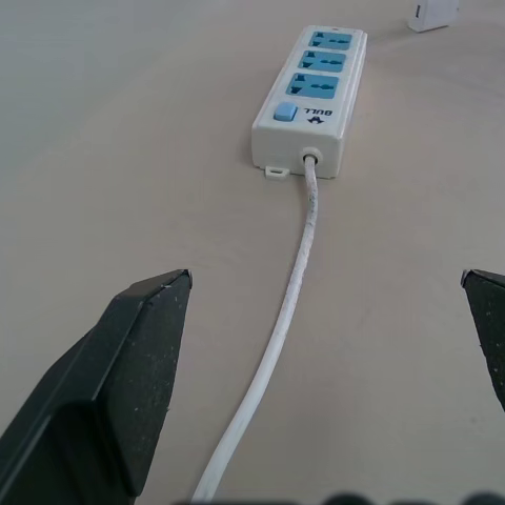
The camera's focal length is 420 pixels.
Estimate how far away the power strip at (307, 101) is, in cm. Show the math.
Physical span ≈ 5.5 cm
Edges: (269, 93), (352, 112)
Apparent span = √((352 − 269)² + (112 − 93)²) = 85 px
Depth = focal length × physical span / apparent span = 420 × 5.5 / 85 = 27.2 cm
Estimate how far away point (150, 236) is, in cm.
23.2
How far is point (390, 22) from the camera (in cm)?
43.9
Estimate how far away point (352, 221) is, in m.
0.241
